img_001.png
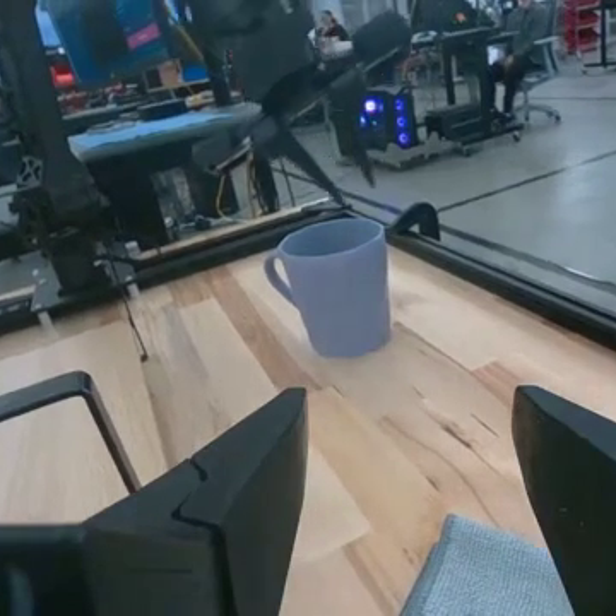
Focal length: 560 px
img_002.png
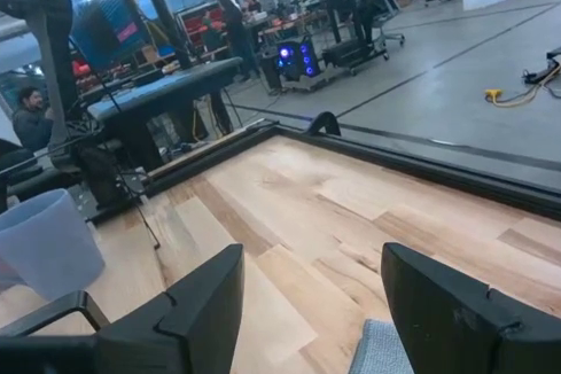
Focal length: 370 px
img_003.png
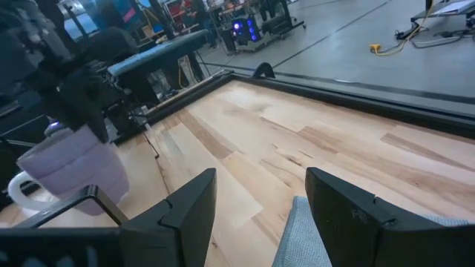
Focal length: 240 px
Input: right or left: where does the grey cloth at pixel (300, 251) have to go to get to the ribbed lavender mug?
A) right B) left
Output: B) left
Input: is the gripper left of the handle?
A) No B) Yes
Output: A) No
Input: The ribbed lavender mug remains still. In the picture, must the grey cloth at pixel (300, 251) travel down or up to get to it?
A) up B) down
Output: A) up
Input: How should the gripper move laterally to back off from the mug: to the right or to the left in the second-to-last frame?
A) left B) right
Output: B) right
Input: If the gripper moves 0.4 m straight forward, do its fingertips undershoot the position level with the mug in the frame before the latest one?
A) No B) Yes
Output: A) No
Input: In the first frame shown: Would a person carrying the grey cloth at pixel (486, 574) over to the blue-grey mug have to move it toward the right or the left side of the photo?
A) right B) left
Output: B) left
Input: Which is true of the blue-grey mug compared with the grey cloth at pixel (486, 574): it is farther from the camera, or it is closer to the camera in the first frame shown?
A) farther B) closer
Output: A) farther
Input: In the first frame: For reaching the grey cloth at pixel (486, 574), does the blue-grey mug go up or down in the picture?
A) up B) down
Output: B) down
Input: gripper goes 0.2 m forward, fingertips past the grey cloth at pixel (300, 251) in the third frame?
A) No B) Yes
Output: B) Yes
